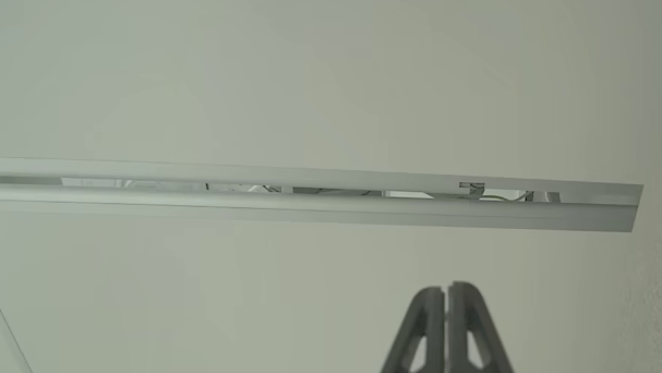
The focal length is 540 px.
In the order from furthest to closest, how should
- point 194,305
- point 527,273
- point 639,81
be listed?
point 194,305
point 527,273
point 639,81

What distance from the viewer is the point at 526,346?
0.821m

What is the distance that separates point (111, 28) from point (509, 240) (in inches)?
23.25

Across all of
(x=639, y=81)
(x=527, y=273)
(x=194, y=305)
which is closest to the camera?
(x=639, y=81)

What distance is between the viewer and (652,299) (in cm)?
32.9

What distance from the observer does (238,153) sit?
31.54 inches

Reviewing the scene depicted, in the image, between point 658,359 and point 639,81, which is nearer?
point 658,359

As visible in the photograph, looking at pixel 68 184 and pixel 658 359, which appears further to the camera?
pixel 68 184

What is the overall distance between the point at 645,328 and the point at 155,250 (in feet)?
2.403

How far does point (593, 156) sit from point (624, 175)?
54 mm

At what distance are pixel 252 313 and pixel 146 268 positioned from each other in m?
0.174

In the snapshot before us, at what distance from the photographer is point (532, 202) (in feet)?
2.425

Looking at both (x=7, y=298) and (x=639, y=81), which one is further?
(x=7, y=298)

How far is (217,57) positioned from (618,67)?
507 mm

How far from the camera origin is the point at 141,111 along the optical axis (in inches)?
31.72

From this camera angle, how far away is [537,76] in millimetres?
665

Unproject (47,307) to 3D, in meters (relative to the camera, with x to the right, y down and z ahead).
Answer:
(-0.465, 0.205, 0.983)

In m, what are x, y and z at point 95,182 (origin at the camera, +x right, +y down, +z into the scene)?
(-0.334, -0.002, 0.867)

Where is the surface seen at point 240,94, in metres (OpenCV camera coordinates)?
(-0.114, -0.119, 0.763)

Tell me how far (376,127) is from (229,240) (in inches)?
11.39

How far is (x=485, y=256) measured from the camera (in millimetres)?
774

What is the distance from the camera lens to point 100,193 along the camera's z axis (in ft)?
2.833

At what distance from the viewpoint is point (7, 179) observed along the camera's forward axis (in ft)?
2.932
